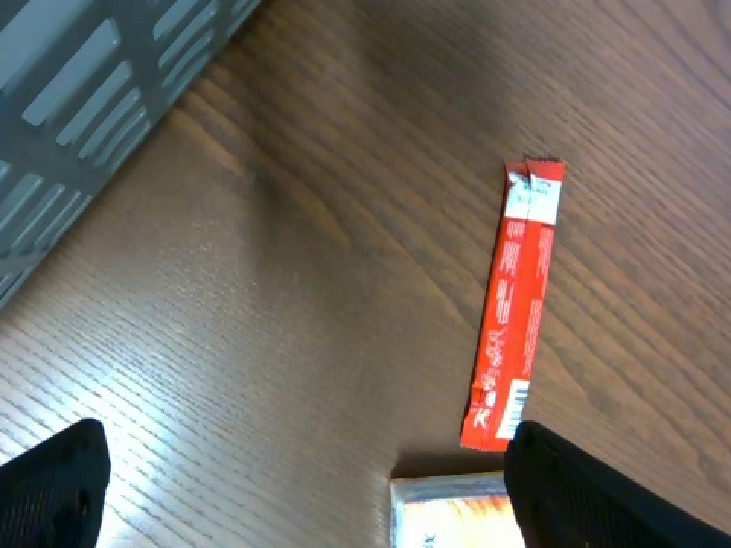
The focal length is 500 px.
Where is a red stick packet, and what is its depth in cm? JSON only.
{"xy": [535, 175], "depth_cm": 26.1}
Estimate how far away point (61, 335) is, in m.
0.24
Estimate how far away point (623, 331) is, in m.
0.28
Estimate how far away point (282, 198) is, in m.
0.25
